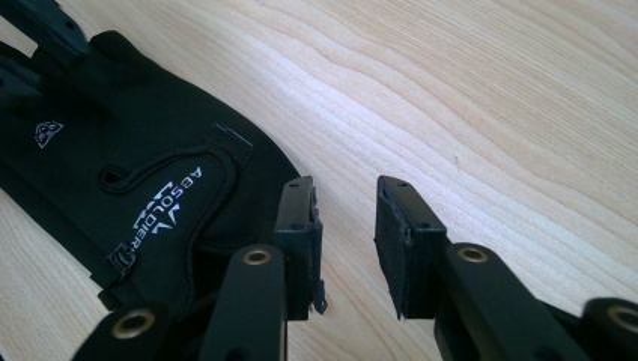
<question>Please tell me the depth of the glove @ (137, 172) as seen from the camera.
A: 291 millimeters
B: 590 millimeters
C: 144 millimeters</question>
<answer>C</answer>
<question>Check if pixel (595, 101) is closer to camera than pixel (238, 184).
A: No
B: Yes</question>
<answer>A</answer>
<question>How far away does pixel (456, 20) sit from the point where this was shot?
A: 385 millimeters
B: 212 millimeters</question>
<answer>B</answer>
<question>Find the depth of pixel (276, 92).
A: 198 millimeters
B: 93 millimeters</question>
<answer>A</answer>
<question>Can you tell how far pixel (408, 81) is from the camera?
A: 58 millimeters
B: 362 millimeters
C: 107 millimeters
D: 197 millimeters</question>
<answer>D</answer>
